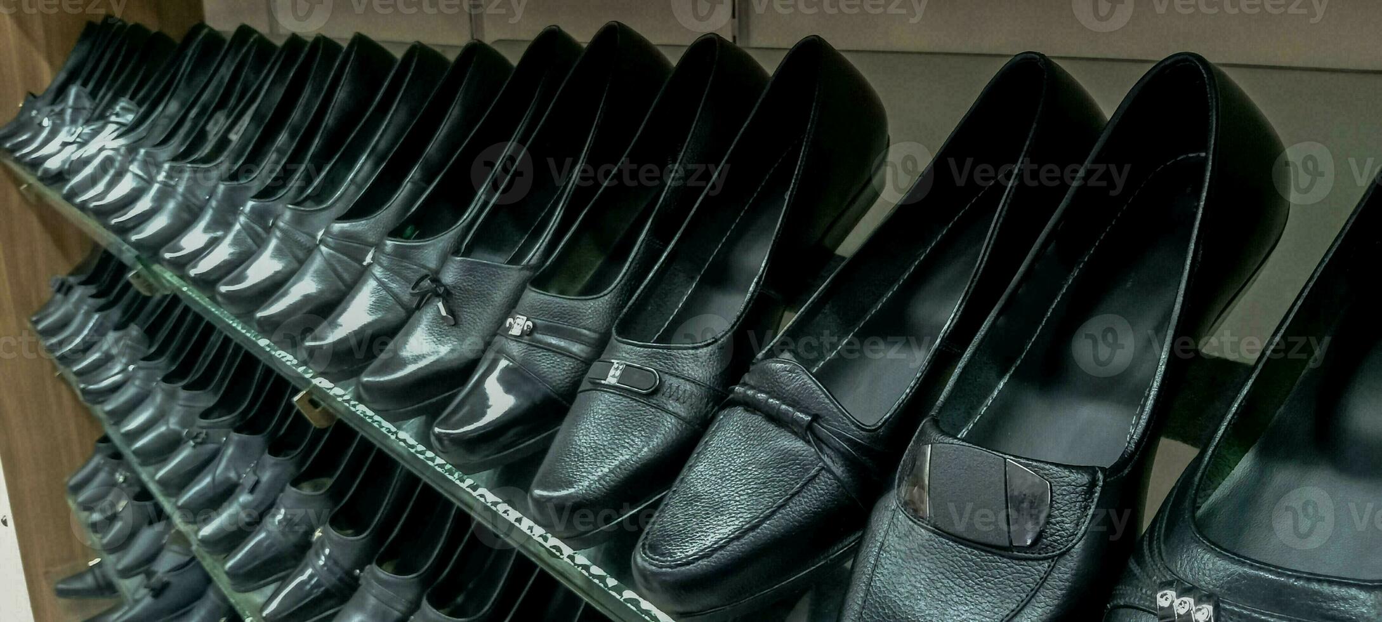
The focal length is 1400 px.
I need the depth offset of the women's dress shoe located at [715, 294] relative to the shoe insole located at [1099, 333], please. In metres, please.
0.13 meters
Find the depth of pixel [721, 298]. In metres, please.
0.67 meters
Pixel [1184, 130] further away than pixel [1096, 50]?
No
